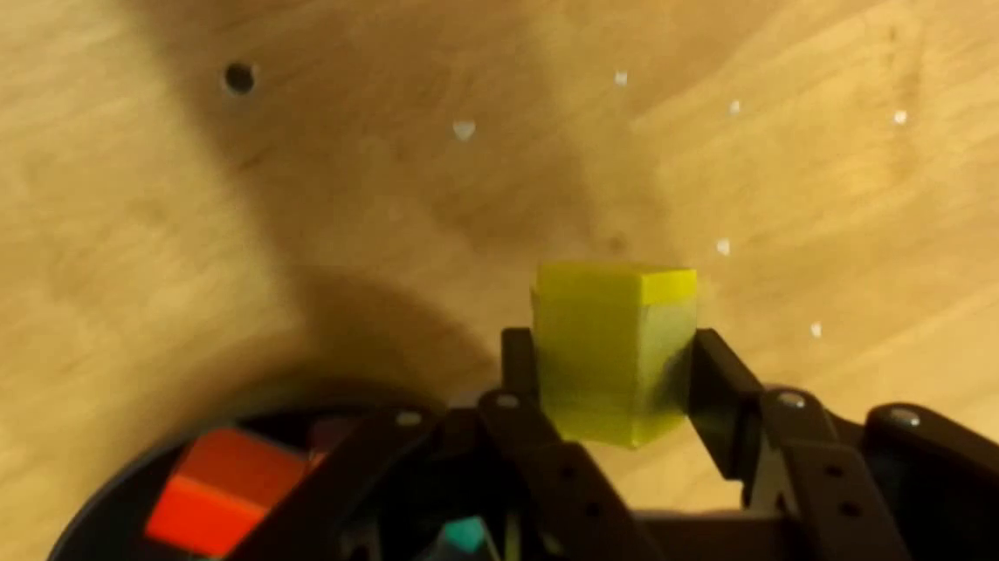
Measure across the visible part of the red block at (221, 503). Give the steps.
True span ~ 4.3 cm
Edge pixels: (196, 553), (257, 436)
Span in pixels = sqrt((257 - 196)**2 + (553 - 436)**2) = 132 px
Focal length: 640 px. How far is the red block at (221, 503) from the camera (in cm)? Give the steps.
Distance from the camera = focal length * true span / span in pixels = 640 * 4.3 / 132 = 20.8 cm
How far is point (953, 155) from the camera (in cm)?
28.8
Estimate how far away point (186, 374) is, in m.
0.23
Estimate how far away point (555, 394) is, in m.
0.16
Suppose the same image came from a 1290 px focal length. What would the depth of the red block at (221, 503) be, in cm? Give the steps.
Distance from the camera = focal length * true span / span in pixels = 1290 * 4.3 / 132 = 42.0 cm
